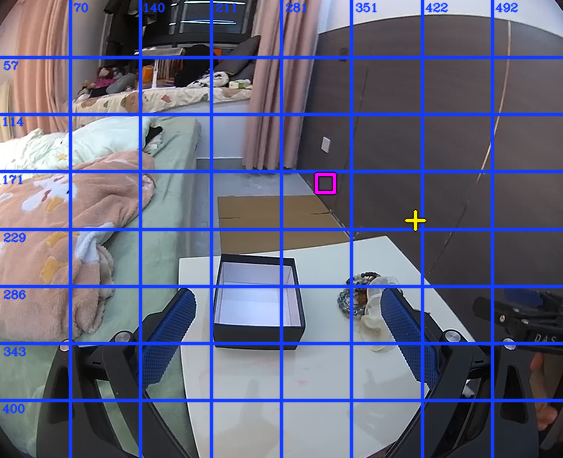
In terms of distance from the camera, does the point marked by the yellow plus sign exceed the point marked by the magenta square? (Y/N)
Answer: N
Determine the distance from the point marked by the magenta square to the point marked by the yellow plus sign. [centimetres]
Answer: 76.9 cm
